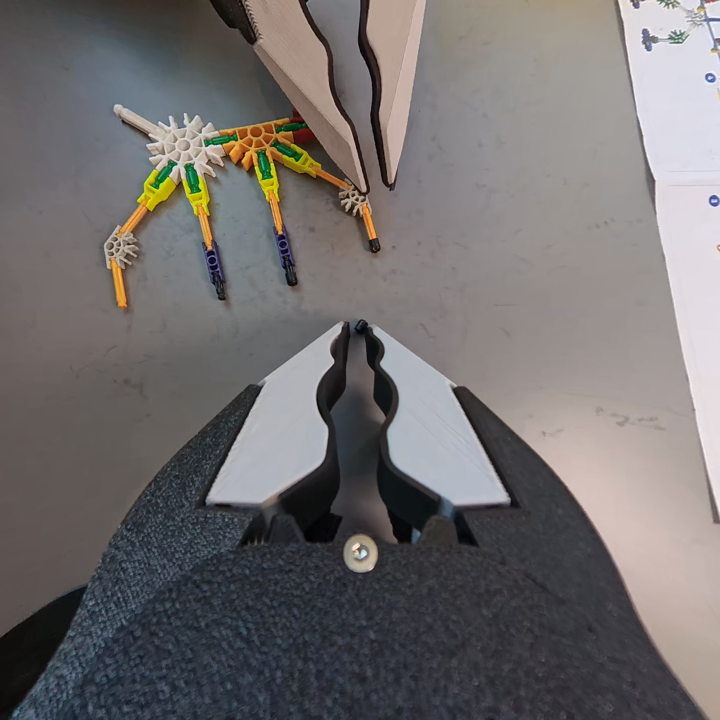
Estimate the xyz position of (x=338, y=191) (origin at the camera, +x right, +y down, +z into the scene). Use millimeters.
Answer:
(-12, -92, 165)

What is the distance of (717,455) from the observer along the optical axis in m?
0.155

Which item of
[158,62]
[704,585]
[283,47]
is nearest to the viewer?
[283,47]

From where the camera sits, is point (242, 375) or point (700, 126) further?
point (700, 126)

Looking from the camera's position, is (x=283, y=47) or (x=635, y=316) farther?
(x=635, y=316)

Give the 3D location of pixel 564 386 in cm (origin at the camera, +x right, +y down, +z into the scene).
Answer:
(10.6, 1.4, 15.7)

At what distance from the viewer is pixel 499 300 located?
0.162 m

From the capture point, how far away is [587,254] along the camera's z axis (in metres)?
0.167

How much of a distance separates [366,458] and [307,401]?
0.229 feet

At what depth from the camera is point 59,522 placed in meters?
0.136

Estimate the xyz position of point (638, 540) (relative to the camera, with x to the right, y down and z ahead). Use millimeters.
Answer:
(136, 89, 148)

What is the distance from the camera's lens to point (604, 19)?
7.44 inches

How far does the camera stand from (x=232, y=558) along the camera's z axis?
51 millimetres

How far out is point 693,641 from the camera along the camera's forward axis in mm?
143

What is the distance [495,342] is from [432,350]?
34 millimetres

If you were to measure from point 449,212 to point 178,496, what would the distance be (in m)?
0.175

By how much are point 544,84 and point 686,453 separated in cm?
22.2

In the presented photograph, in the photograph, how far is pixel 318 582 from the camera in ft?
0.158

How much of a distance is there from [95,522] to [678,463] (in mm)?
283

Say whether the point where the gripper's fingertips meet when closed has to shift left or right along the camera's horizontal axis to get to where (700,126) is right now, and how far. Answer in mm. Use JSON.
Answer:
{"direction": "right", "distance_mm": 205}

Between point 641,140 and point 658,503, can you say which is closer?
point 658,503

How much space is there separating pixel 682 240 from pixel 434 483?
218 millimetres

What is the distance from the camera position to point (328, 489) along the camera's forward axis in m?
0.072

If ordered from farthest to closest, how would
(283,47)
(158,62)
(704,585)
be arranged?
(158,62)
(704,585)
(283,47)

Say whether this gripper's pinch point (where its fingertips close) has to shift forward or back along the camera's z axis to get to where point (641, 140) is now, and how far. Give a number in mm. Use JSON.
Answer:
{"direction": "forward", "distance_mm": 26}

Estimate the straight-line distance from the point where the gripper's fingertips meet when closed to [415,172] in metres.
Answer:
0.097

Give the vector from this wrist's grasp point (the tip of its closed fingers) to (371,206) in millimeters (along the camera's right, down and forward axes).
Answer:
(6, -70, 12)
